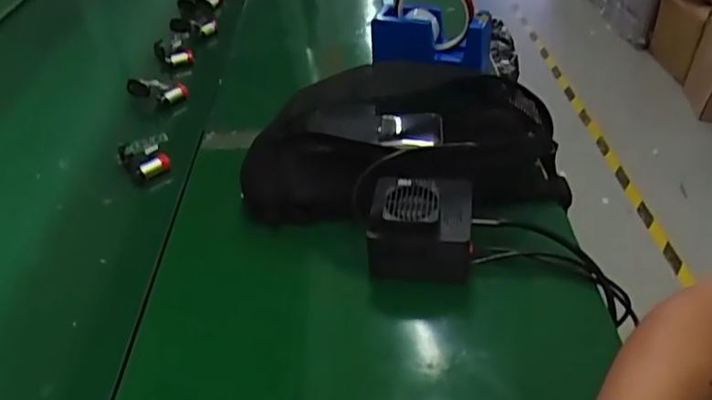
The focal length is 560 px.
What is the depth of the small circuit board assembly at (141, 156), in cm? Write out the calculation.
Edges: (117, 154), (168, 139)
True size ≈ 5.5 cm
Size in the image = √((168 - 117)² + (154 - 139)²) = 53 px
Depth = focal length · true size / size in the image = 560 · 5.5 / 53 = 58.1 cm
